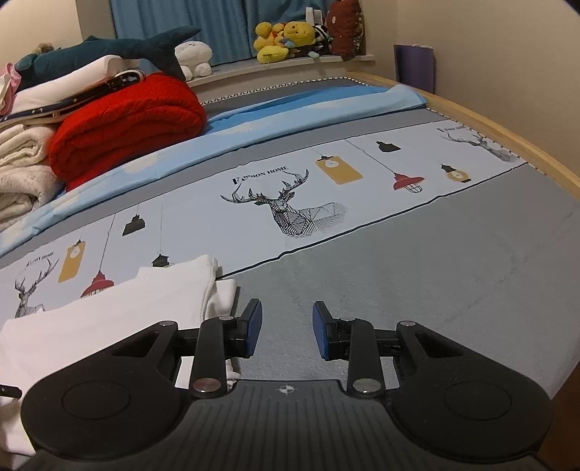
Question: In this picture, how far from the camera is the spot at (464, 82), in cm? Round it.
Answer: Approximately 94 centimetres.

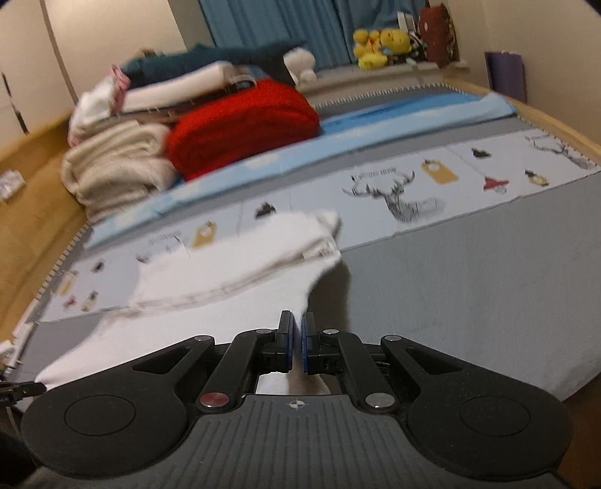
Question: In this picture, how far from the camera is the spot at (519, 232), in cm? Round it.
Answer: Approximately 40 centimetres.

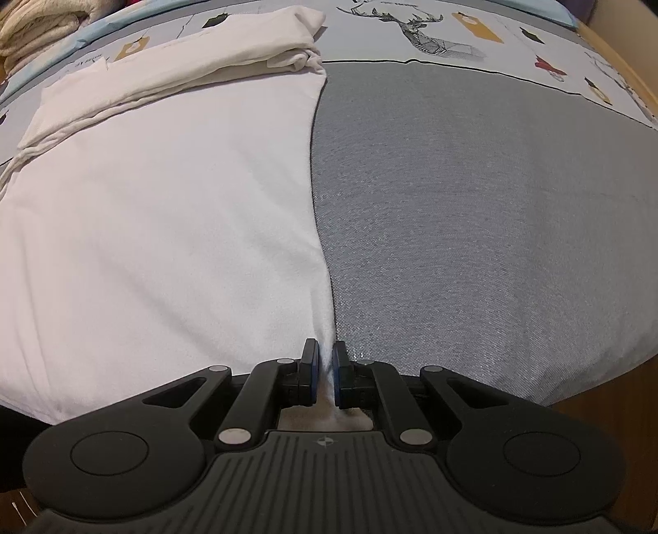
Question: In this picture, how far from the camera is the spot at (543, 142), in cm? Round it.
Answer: Approximately 25 centimetres.

